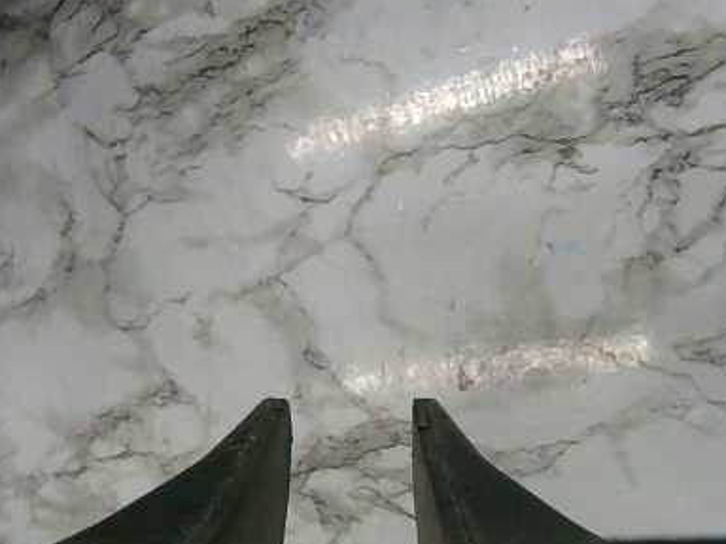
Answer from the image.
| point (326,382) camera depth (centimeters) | 32 |
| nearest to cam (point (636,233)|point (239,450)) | point (239,450) |
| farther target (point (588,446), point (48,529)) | point (48,529) |
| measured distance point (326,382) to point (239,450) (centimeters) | 21 |
